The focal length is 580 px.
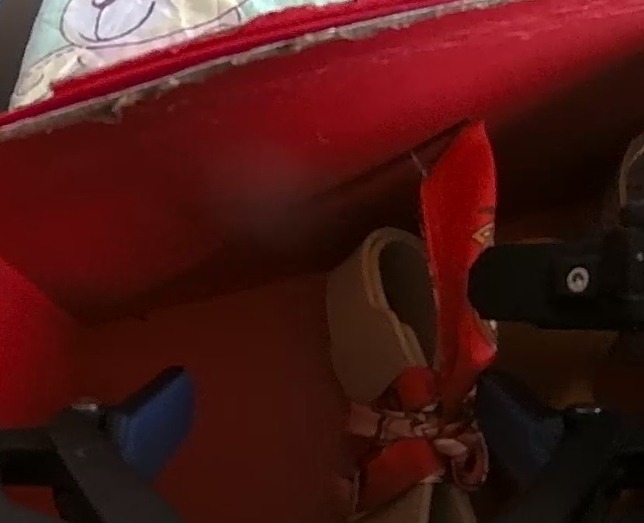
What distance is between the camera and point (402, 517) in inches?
6.21

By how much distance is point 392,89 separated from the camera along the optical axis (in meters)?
0.152

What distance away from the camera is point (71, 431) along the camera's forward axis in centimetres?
8.9

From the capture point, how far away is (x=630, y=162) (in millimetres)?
185

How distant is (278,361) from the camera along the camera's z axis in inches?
9.00

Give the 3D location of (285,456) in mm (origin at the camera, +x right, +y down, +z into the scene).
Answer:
(-14, 74, 211)

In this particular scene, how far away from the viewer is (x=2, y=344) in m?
0.164

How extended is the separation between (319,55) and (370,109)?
29mm

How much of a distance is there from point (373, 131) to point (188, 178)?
56 millimetres

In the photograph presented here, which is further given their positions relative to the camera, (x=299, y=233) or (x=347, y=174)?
(x=299, y=233)

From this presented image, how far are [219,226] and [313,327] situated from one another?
2.52 inches

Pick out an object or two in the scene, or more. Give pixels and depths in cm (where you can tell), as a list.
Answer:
- red cardboard box [184, 195]: 17.3 cm
- red snack packet [459, 265]
- tan tape roll [378, 320]: 18.8 cm

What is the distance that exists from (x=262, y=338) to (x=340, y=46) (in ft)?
0.437

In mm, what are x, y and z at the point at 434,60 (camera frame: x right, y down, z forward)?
(30, -53, 145)

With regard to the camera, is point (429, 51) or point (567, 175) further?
point (567, 175)

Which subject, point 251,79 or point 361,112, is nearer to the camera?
point 251,79

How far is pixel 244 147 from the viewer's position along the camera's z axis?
0.523 feet

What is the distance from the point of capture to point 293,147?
16.5 centimetres
